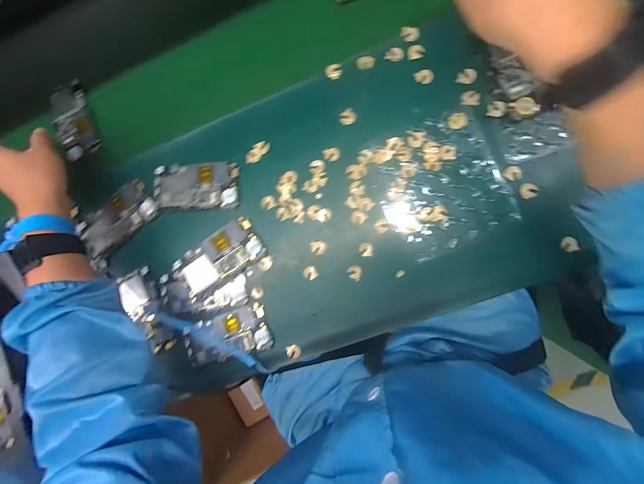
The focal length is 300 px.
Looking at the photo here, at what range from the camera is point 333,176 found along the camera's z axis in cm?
40.3

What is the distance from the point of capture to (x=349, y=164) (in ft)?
1.313

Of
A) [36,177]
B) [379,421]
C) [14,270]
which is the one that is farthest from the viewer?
[36,177]

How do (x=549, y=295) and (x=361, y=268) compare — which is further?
(x=549, y=295)

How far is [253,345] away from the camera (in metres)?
0.419

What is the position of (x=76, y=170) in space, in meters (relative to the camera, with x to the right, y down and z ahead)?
(-0.418, -0.122, 0.511)

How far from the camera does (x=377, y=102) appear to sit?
39.8cm

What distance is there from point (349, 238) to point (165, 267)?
10.67 inches

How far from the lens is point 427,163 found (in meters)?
0.383

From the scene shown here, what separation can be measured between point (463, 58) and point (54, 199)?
0.592 m

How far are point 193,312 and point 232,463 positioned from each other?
0.701 metres

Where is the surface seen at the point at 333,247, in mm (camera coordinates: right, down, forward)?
(16, 7, 406)

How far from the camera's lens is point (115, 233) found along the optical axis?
439 mm

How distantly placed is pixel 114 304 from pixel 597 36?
0.504m

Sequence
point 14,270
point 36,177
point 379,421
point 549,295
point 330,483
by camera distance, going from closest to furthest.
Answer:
1. point 330,483
2. point 379,421
3. point 14,270
4. point 36,177
5. point 549,295

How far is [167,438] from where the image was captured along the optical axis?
0.306 m

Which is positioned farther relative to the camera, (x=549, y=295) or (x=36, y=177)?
(x=549, y=295)

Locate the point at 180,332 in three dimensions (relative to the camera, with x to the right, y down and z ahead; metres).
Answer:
(-0.205, 0.130, 0.433)

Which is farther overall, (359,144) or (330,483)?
(359,144)

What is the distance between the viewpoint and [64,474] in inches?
10.11

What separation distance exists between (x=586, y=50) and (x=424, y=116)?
197 millimetres

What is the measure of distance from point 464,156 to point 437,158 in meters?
0.035

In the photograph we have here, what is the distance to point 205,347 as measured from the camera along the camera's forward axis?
42.3 centimetres
